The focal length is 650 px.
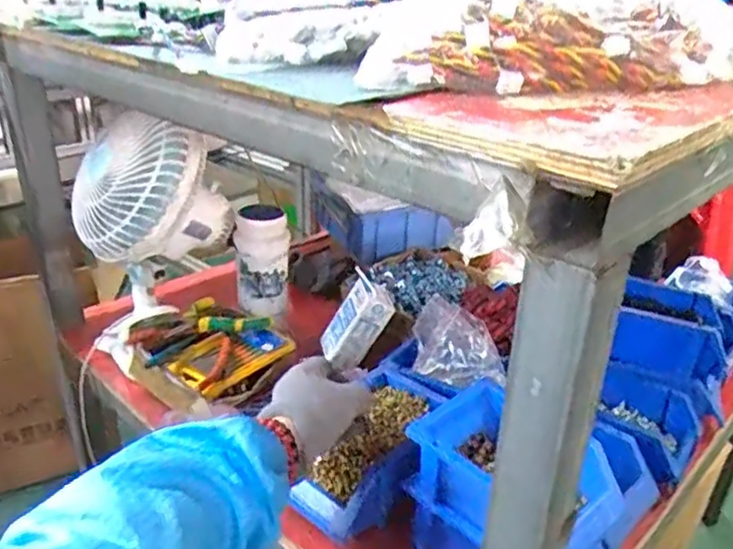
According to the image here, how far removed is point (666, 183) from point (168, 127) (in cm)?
55.8

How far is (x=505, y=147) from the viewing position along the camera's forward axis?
31.4cm

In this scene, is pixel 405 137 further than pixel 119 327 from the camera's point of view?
No

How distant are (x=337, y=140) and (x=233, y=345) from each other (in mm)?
488

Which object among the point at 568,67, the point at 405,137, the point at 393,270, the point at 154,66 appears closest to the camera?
the point at 405,137

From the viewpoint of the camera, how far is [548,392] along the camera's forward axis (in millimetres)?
340

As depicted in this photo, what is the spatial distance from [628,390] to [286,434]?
426 mm

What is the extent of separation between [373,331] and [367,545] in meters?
0.297

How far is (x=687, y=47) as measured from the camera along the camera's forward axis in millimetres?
428

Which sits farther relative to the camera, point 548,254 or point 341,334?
point 341,334

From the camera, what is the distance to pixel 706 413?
0.730 metres

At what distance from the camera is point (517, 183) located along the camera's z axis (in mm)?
313

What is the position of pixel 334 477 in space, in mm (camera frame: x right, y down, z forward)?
(-30, 194, 619)

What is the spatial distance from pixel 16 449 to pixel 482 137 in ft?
3.752

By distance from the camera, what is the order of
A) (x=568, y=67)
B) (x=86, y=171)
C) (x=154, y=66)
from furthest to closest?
(x=86, y=171), (x=154, y=66), (x=568, y=67)

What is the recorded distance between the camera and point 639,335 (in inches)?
27.69

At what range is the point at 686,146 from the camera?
1.055 feet

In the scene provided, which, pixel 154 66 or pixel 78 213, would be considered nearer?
pixel 154 66

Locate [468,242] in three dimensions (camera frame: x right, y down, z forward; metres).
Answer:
(0.050, -0.016, 0.318)

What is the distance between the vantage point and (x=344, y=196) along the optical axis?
3.120 feet

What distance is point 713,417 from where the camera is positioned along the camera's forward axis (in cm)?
73.2

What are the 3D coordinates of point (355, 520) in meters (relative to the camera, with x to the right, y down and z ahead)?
(-0.010, 0.221, 0.580)

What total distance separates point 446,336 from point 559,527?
39.3 centimetres
